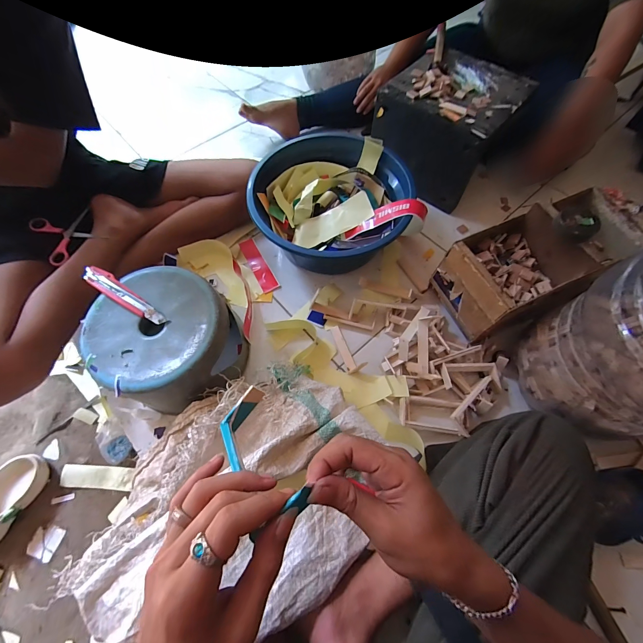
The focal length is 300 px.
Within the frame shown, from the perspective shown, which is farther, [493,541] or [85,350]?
[85,350]

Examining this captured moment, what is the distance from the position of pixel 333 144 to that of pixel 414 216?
0.897 ft

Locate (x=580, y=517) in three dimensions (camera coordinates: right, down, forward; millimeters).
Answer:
(356, 268, 415)

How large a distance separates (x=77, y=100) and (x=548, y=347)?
3.102ft

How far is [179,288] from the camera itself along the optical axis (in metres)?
0.530

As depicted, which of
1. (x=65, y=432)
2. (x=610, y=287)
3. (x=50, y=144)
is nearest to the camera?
(x=610, y=287)

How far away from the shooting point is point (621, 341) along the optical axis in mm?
386

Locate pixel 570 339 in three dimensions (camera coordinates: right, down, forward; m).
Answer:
(0.386, 0.028, 0.470)

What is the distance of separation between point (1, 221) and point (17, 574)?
70.7 cm

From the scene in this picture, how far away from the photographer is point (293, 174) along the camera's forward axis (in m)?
0.728

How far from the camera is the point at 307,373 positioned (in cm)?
62.1

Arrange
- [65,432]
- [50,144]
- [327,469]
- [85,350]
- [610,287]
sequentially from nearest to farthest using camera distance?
1. [327,469]
2. [610,287]
3. [85,350]
4. [50,144]
5. [65,432]

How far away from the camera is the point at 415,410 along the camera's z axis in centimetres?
60.0

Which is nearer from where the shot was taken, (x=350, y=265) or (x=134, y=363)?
(x=134, y=363)

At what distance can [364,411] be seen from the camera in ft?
1.950

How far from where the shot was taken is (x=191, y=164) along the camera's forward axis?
698 mm

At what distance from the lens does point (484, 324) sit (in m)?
0.558

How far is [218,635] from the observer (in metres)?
0.174

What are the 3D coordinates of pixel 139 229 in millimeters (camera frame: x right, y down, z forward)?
(-416, -209, 691)

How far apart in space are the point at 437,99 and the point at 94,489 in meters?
1.116

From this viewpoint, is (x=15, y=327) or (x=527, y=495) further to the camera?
(x=15, y=327)

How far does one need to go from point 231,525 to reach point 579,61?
3.473ft

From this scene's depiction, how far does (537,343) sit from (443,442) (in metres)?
0.247
